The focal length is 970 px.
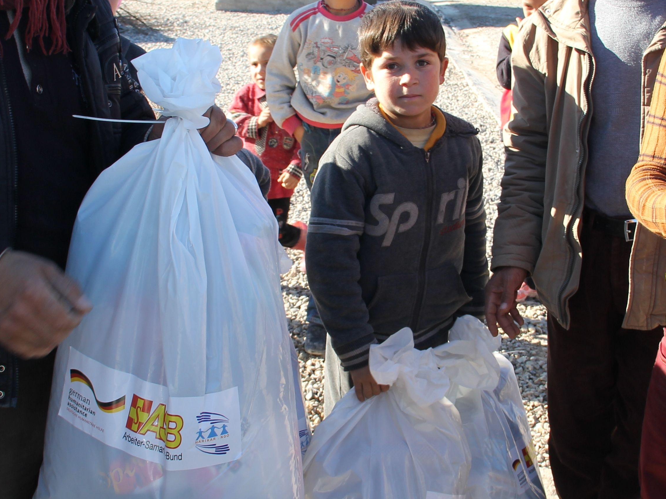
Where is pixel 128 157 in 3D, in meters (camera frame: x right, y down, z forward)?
(-0.36, -0.16, 1.75)

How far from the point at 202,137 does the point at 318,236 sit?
0.67 m

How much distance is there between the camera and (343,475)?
2.40m

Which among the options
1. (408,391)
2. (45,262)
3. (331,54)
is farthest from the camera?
(331,54)

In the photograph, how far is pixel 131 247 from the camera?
1.69 metres

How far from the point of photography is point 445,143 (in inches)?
104

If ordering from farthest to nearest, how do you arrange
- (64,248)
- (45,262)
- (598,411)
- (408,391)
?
(598,411)
(408,391)
(64,248)
(45,262)

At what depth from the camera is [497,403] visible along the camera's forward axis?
2694 mm

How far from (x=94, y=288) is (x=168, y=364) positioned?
0.19 metres

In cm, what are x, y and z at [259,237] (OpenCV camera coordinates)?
(-14, -2, 183)

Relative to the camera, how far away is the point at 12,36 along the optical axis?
1.71m

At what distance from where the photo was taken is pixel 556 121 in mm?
2652

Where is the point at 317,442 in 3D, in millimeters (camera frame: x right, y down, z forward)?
(-38, 490, 2468)

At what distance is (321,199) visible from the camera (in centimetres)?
251

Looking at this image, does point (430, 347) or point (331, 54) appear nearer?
point (430, 347)

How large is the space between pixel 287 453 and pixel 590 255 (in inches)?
47.8

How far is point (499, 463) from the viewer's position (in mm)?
2628

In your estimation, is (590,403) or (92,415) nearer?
(92,415)

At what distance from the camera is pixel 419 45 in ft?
8.52

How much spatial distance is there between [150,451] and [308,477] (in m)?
0.86

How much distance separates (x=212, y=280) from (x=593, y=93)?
1347mm

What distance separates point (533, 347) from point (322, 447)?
2255 mm

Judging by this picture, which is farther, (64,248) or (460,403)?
(460,403)
